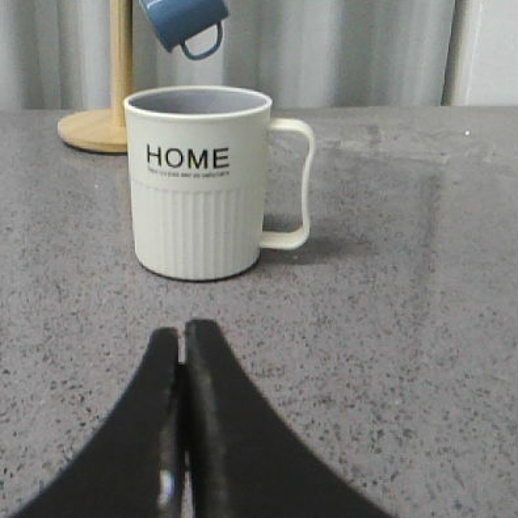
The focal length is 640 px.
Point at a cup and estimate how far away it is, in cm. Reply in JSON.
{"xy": [197, 138], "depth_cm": 33.4}
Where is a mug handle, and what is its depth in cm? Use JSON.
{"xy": [278, 240], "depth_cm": 38.7}
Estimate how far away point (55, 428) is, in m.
0.254
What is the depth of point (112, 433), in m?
0.079
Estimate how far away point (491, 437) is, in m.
0.250
